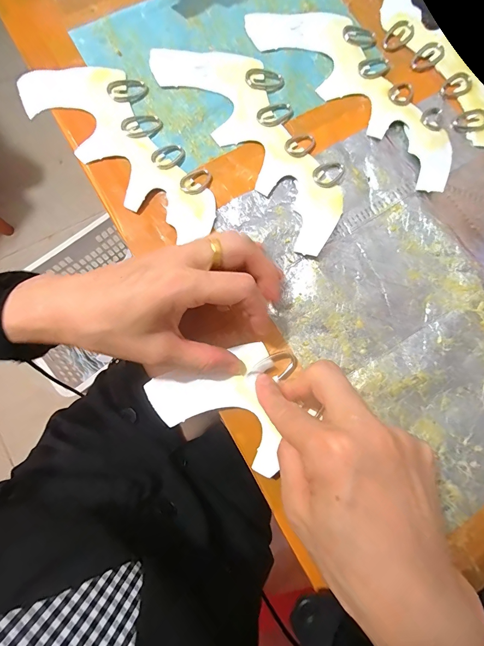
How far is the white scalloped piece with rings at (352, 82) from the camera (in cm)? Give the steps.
Opposite edges: (249, 14), (445, 186)
Physical span ≈ 23.3 cm
Span in pixels = √((445 - 249)² + (186 - 14)²) = 261 px
Focal length ≈ 330 px
Distance from the camera = focal length × physical span / span in pixels = 330 × 23.3 / 261 = 29.5 cm
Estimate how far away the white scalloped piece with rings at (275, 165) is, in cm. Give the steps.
Opposite edges: (151, 49), (318, 253)
Physical span ≈ 22.5 cm
Span in pixels = √((318 - 151)² + (253 - 49)²) = 264 px
Distance from the camera = focal length × physical span / span in pixels = 330 × 22.5 / 264 = 28.1 cm
